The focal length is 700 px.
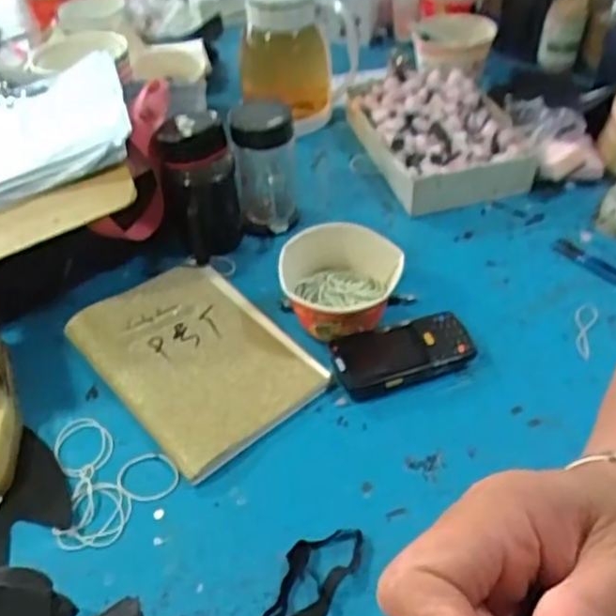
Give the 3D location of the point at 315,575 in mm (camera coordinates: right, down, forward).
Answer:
(7, 224, 586)

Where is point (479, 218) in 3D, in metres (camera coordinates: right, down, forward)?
(0.232, -0.121, 0.940)

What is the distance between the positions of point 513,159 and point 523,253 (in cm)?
15.3

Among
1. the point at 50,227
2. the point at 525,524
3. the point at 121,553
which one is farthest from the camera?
the point at 50,227

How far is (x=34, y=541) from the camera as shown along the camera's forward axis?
61.9cm

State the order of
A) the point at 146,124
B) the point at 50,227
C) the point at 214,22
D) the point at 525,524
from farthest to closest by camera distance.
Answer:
the point at 214,22
the point at 146,124
the point at 50,227
the point at 525,524

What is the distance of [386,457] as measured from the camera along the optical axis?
0.669m

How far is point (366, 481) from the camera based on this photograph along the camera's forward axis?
2.130 ft

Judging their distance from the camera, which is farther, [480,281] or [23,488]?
[480,281]

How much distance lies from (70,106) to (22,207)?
20.9 cm

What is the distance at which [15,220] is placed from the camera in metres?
0.740

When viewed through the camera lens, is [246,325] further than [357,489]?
Yes

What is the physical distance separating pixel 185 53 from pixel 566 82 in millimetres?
664

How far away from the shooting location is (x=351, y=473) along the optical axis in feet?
2.151

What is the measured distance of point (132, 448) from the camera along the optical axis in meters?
0.674

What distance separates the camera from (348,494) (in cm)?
63.9

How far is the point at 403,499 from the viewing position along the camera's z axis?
636 mm

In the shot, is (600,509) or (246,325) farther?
(246,325)

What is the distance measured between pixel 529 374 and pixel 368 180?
40.1 cm

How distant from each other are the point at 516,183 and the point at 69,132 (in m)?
0.613

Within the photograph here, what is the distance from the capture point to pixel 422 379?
717 mm

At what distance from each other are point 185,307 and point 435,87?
566 mm

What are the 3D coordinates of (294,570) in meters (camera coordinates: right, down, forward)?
(-0.011, 0.220, 0.585)
